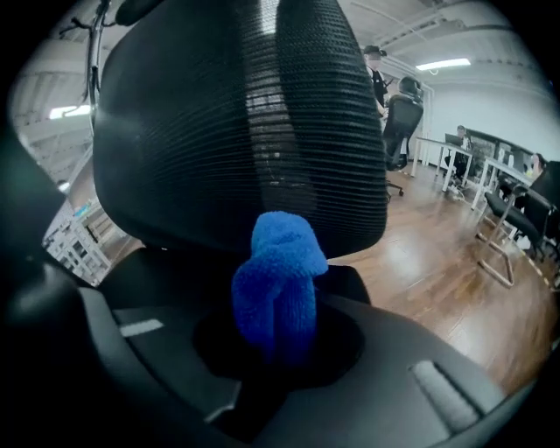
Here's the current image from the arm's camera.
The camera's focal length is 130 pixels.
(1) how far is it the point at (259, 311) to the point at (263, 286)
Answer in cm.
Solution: It's about 1.4 centimeters.
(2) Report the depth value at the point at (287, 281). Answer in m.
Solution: Depth: 0.063 meters.
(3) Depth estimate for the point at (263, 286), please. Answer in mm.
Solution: I'd say 61 millimeters.
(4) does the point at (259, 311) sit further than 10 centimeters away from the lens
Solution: No.
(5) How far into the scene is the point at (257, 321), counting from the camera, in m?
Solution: Around 0.059 meters.
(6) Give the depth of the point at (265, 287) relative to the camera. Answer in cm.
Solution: Depth: 6.1 centimeters.
